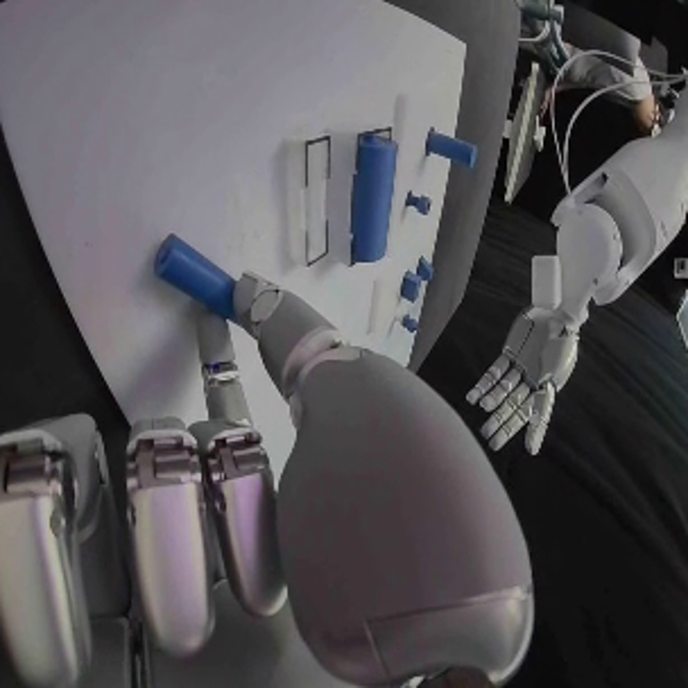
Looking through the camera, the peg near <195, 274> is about 4.5 in away.
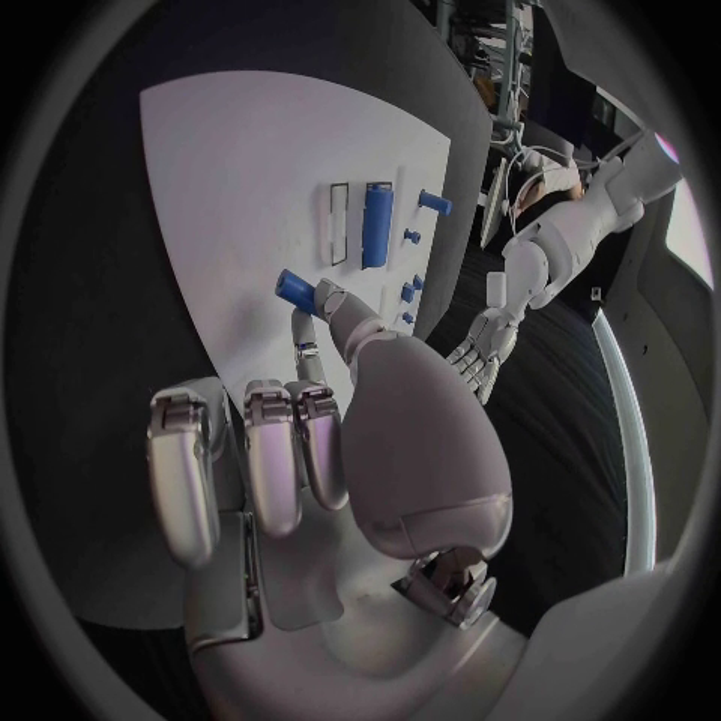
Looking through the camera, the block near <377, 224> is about 6.6 in away.
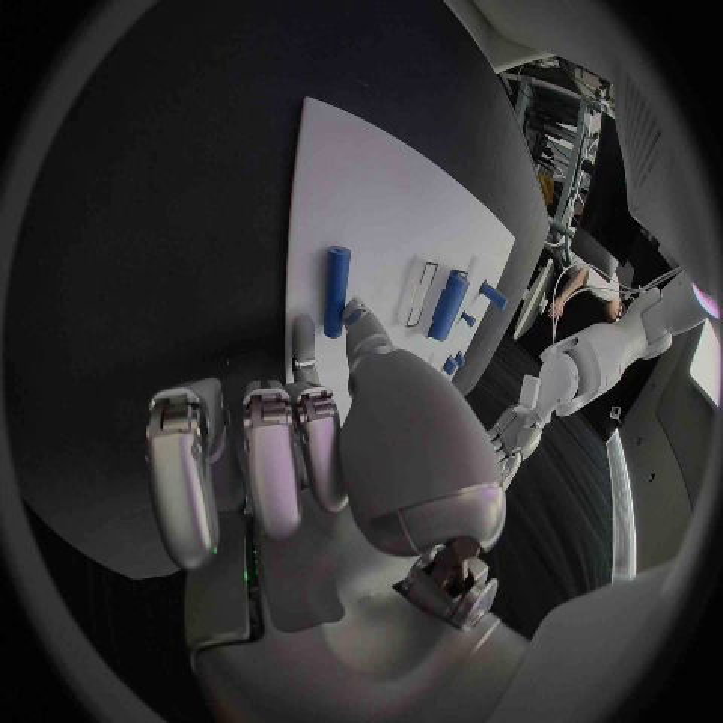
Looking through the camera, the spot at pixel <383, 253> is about 6.0 in away.
